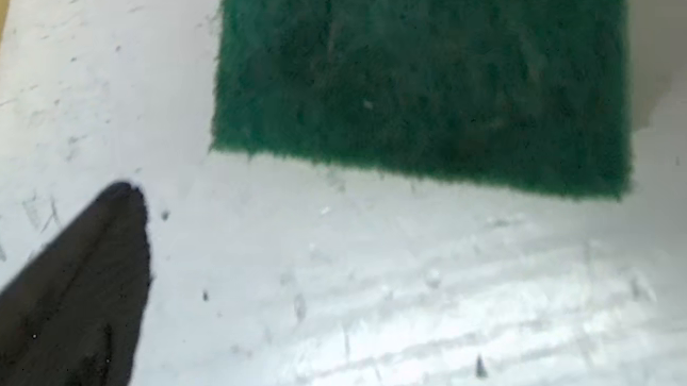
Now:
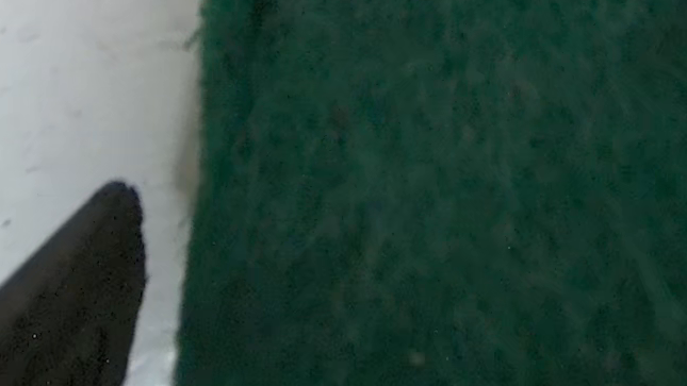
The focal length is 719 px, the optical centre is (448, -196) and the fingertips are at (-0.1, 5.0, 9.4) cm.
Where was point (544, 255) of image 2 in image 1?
[453, 29]
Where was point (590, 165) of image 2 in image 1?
out of view
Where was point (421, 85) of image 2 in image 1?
out of view
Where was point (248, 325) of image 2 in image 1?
[257, 85]
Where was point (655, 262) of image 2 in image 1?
[529, 30]
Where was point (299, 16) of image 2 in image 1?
out of view
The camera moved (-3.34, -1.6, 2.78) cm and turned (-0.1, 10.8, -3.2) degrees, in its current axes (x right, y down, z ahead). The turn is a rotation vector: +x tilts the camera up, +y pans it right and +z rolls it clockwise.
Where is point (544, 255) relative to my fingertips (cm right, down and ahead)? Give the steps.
Same point in image 1: (453, 29)
Lens distortion: small
Without the rotation = (453, 29) rotated by (0.1, -10.8, 3.2) degrees = (303, 28)
Parallax in x = 303 − 544 = -241 px
Pixels from centre = 303 − 448 = -145 px
Depth = (focal length × move right − pixels from centre × move ahead) ÷ parallax = (719 × (-3.34) − (-145) × 2.78) ÷ (-241) = (-2401.46 − (-403.1)) ÷ (-241) = -1998.36 ÷ (-241) = 8.3 cm
Right of the camera ≈ 1.1 cm
Down from the camera ≈ 4.9 cm
Offset = (right, down, depth) − fingertips = (1.1, 4.9, 8.3) − (-0.1, 5.0, 9.4) = (1.2, -0.1, -1.1) cm
Between the fingers? yes
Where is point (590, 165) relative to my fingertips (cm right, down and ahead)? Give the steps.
Same point in image 1: out of view, so can't triangulate
Estimated depth ≈ 8.3 cm
Right of the camera ≈ 1.6 cm
Down from the camera ≈ 3.9 cm
Offset = (right, down, depth) − fingertips = (1.6, 3.9, 8.3) − (-0.1, 5.0, 9.4) = (1.7, -1.1, -1.1) cm
Between the fingers? maybe
